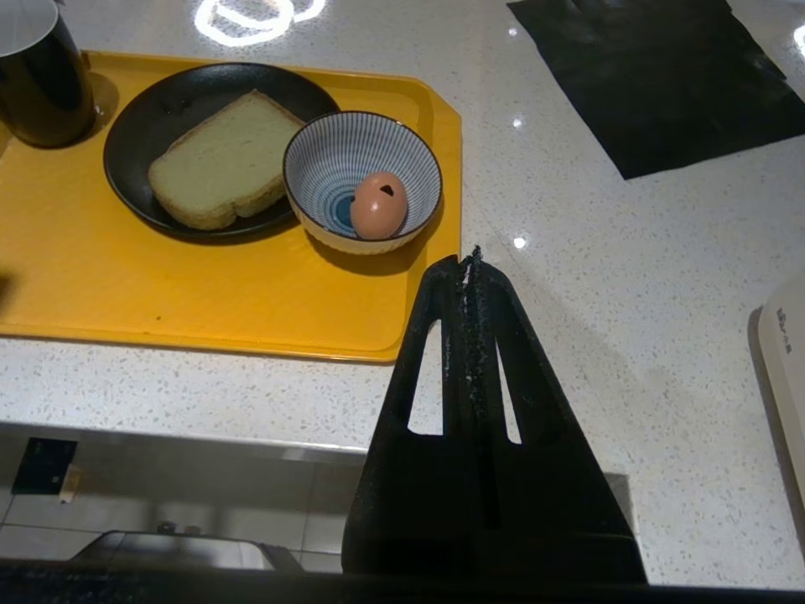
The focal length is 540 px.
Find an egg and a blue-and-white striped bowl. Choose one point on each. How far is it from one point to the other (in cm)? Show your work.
Egg: at (380, 200), depth ≈ 36.2 cm
Blue-and-white striped bowl: at (354, 143), depth ≈ 39.6 cm
Offset across the image ≈ 5.3 cm
Depth offset = 39.6 - 36.2 = 3.4 cm
Straight-line distance = √(offset across the image² + depth offset²) = √(5.3² + 3.4²) = 6.3 cm
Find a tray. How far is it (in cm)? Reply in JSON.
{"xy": [15, 252], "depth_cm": 39.0}
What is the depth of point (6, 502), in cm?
108.1
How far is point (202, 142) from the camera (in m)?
0.424
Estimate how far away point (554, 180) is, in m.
0.457
